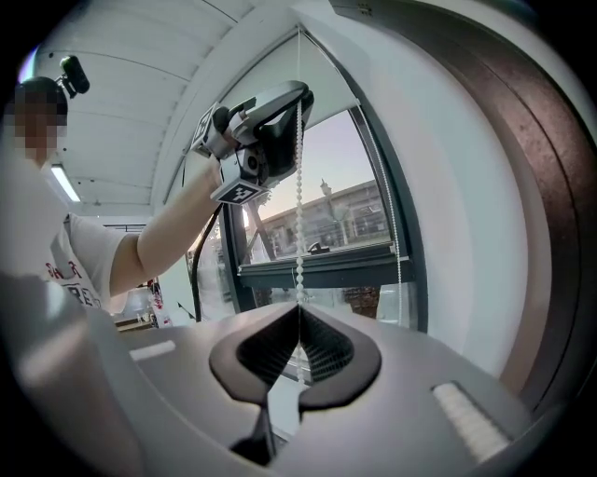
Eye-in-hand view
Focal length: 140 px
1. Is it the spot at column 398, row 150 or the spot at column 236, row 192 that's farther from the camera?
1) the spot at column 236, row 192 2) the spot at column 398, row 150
2
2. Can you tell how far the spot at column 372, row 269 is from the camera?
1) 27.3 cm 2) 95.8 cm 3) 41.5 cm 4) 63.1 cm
3
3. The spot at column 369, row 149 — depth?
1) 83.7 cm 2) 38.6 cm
2
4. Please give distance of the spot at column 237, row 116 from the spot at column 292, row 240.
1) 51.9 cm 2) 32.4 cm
1
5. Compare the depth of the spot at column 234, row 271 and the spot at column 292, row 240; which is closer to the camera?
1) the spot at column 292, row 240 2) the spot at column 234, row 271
1
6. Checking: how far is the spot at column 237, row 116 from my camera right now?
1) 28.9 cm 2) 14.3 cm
2
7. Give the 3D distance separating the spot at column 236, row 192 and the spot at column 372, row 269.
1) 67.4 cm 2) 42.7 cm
2
